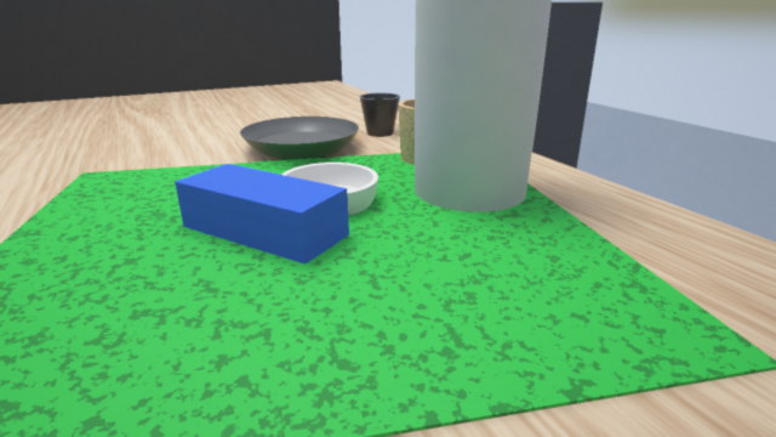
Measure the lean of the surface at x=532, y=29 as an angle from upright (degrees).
0°
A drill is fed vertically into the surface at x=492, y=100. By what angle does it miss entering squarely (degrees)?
89°
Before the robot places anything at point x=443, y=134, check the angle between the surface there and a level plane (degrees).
89°
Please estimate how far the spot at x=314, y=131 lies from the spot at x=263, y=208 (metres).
0.325 m
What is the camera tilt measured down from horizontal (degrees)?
24°
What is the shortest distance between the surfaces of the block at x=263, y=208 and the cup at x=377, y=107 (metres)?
0.256 m
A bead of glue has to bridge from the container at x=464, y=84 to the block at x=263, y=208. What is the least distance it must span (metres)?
0.087 m
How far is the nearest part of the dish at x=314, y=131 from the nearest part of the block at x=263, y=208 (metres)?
0.116 m
